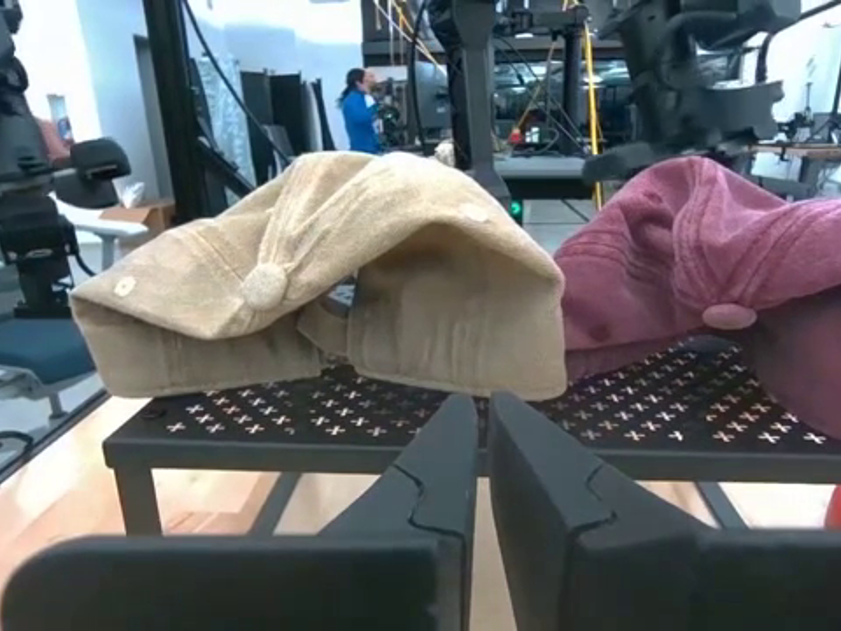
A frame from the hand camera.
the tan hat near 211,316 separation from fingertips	14.0 cm.
